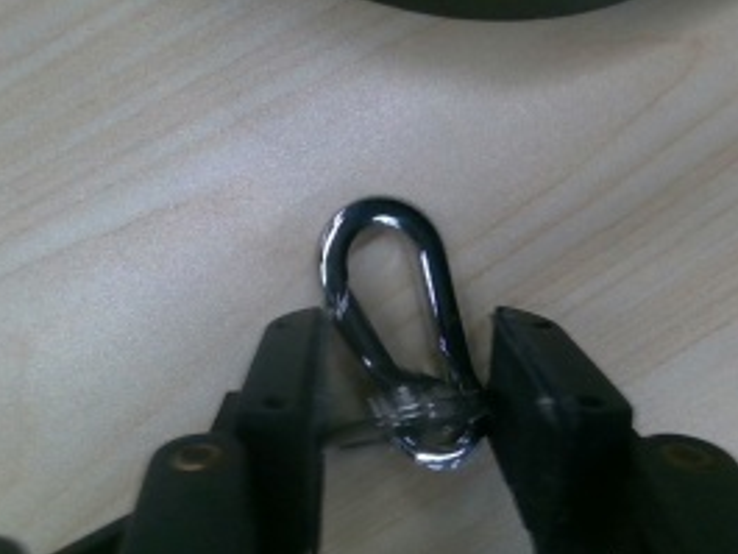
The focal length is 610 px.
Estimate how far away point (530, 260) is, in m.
0.112
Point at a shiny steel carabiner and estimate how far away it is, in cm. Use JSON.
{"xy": [430, 410], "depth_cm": 9.6}
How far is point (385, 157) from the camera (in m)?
0.109
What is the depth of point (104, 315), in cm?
10.9
